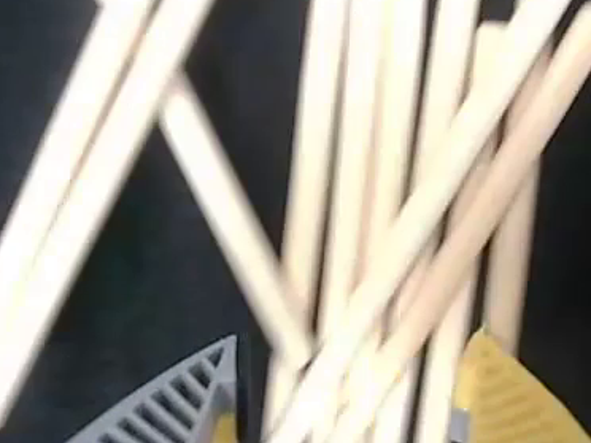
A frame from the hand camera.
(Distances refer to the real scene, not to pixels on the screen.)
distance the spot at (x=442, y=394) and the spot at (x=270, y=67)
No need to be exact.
Around 7 centimeters.
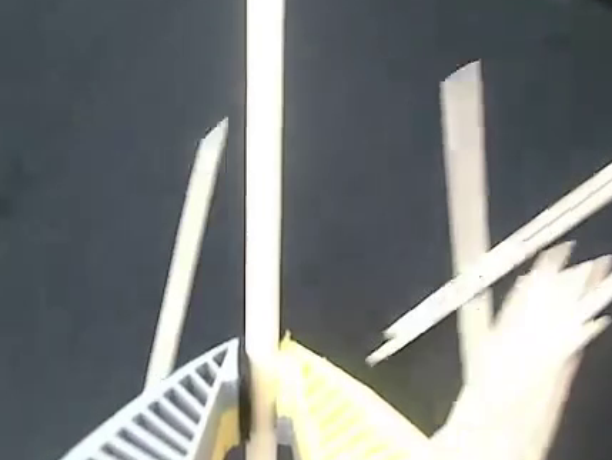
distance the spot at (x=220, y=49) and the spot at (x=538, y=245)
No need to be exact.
Around 23 centimeters.
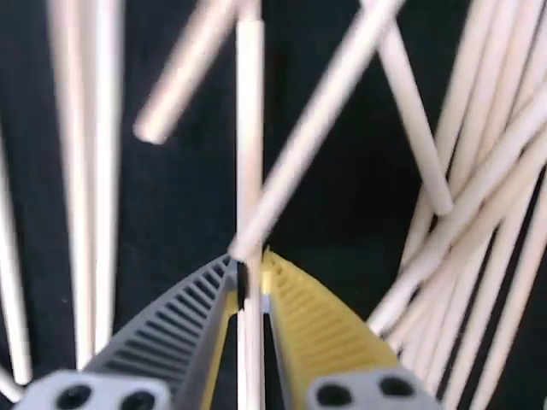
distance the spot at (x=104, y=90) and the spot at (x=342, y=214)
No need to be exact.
Around 9 centimeters.
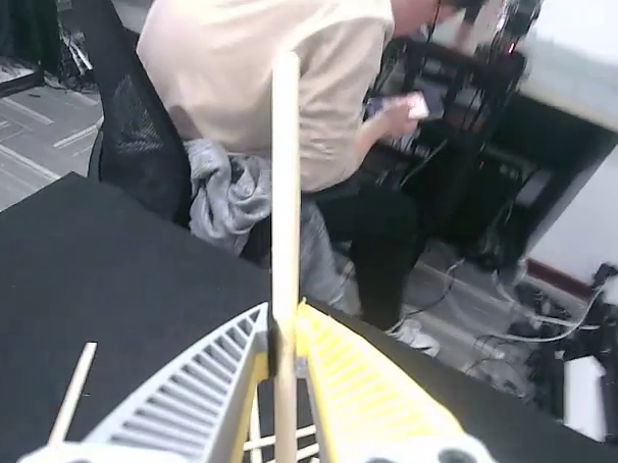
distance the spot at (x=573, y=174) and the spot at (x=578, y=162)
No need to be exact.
Around 4 centimeters.
